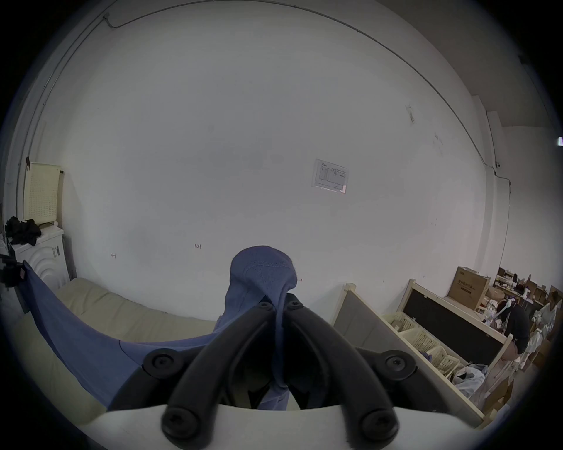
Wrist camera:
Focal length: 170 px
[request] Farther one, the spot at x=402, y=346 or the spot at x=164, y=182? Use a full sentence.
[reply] Of the spot at x=402, y=346 and the spot at x=164, y=182, the camera is farther from the spot at x=164, y=182.
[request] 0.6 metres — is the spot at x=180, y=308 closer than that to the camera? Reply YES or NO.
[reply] NO
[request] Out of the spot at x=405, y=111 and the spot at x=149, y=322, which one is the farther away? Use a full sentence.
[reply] Of the spot at x=405, y=111 and the spot at x=149, y=322, the one sitting further away is the spot at x=405, y=111.
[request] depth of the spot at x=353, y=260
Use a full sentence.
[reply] Relative to the camera, the spot at x=353, y=260 sits at a depth of 1.021 metres.
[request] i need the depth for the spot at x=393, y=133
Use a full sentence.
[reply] The camera sees the spot at x=393, y=133 at a depth of 0.948 metres.
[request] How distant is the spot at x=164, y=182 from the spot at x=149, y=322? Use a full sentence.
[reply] distance from the spot at x=149, y=322 to the spot at x=164, y=182 is roughly 0.790 metres
